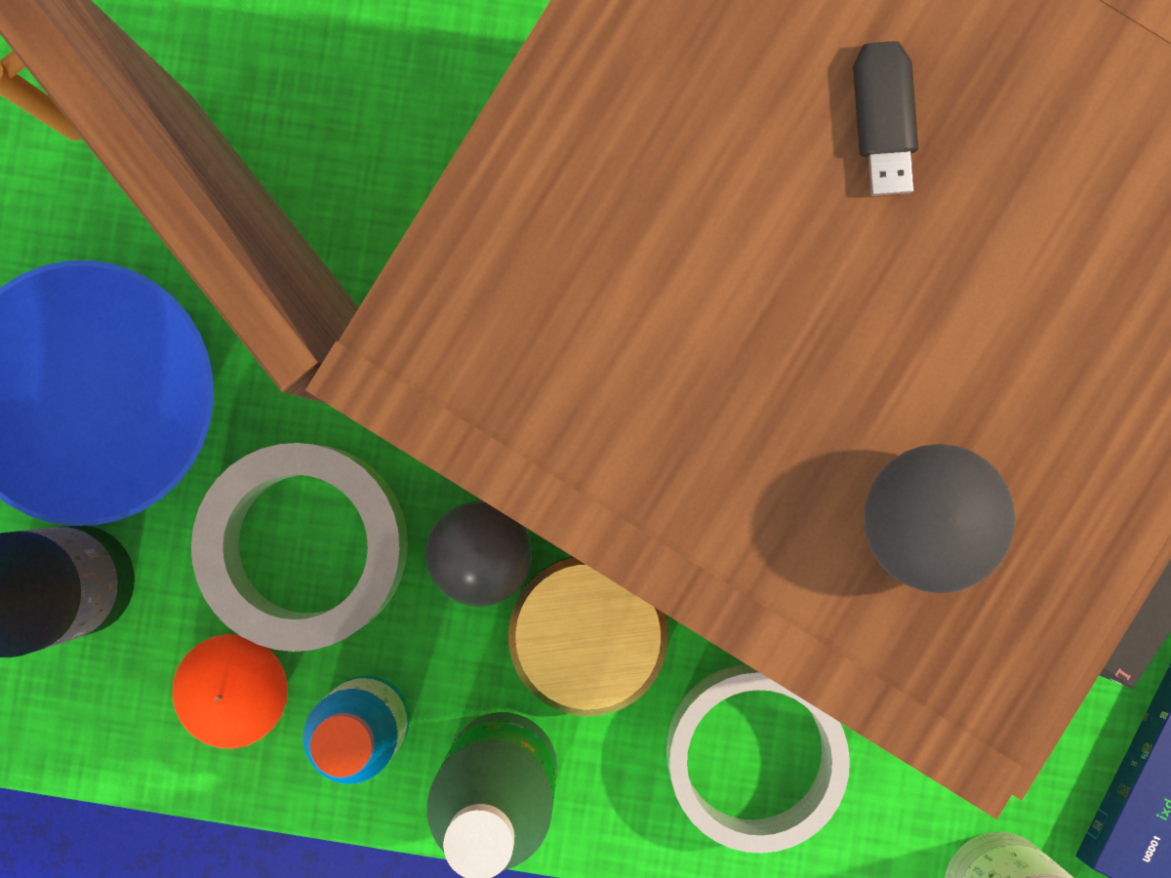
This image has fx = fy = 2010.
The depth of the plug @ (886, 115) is 59 cm.
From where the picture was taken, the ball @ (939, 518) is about 55 cm away.
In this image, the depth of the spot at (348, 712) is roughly 100 cm.
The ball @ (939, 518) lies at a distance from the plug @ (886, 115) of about 12 cm.
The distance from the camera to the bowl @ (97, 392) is 110 cm.
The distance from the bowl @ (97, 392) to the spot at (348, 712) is 24 cm.
